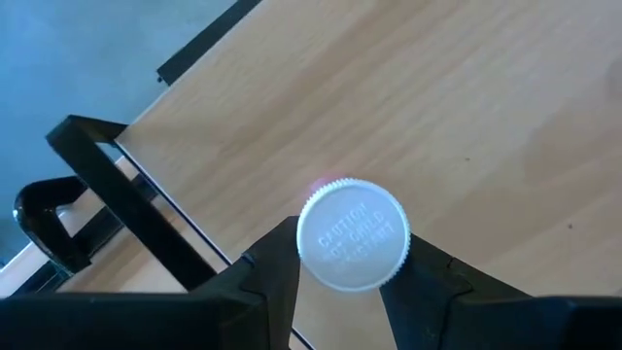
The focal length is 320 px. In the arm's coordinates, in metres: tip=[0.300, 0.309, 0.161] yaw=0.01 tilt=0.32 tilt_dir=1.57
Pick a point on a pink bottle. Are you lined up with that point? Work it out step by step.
Pink bottle: at (352, 234)
Where the gripper would land: (342, 232)
Gap right in the image ≈ -0.001 m
Gap up in the image ≈ 0.007 m
Image right, in the arm's axes = (cos(yaw), sin(yaw)) = (cos(0.01), sin(0.01)) = (1.000, 0.010)
Image up, in the arm's axes = (-sin(yaw), cos(yaw)) = (-0.010, 1.000)
Move = gap right × image right + gap up × image up = -0.001 × (1.000, 0.010) + 0.007 × (-0.010, 1.000) = (-0.001, 0.007) m
Goal = tip + move = (0.300, 0.309) + (-0.001, 0.007) = (0.299, 0.316) m
Distance to move = √((-0.001)² + 0.007²) = 0.007 m
Lined up (within 0.02 m)? 0.007 < 0.02, so yes
